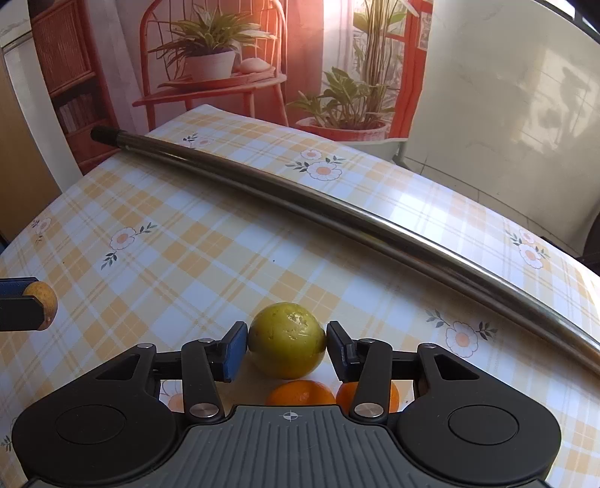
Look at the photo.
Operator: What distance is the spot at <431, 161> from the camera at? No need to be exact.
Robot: Around 44 inches.
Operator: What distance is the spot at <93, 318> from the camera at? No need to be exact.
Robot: Around 8 inches.
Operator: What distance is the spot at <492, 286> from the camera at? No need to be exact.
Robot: Around 7 inches.
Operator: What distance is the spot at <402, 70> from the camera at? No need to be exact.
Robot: Around 28 inches.
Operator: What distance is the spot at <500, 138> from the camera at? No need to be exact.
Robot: Around 33 inches.
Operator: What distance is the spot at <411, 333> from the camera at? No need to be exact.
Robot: Around 7 inches.
